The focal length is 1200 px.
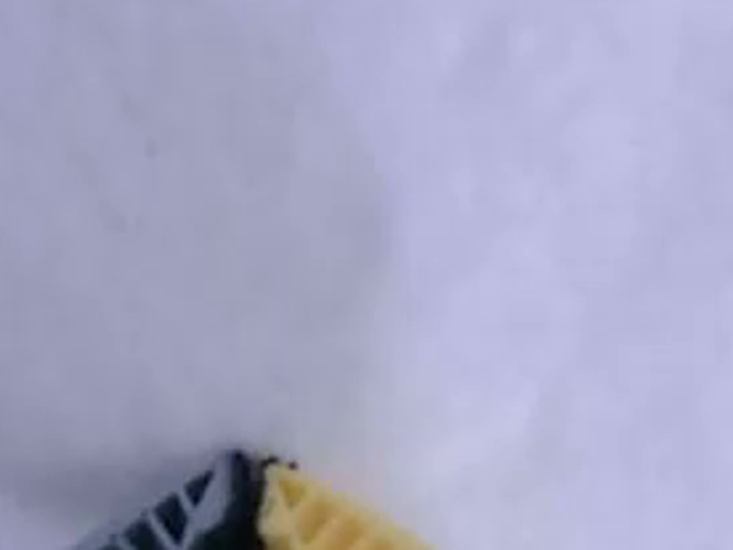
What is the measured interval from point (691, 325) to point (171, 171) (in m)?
0.054

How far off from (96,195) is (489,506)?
5.1cm

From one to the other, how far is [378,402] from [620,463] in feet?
0.085

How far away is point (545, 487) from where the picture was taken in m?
0.124

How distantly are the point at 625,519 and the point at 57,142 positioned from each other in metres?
0.069

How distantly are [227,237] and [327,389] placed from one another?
0.018 m

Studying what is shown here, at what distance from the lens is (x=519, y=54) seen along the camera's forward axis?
0.380ft

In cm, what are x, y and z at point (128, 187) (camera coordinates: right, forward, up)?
(-2.3, 11.6, 0.9)

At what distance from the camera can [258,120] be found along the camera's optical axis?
0.379 feet

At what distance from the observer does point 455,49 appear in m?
0.115

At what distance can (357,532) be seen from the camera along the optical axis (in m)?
0.109

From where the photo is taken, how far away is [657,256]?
12.0cm

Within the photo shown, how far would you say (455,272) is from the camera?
11.9cm

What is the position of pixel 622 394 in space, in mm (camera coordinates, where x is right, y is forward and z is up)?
(26, 123, -12)

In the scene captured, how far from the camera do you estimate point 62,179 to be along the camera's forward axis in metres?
0.115

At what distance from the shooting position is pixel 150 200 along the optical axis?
116 millimetres

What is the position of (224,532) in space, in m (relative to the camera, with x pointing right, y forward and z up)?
(-0.013, 0.110, -0.024)

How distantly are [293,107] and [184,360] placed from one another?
0.027 metres
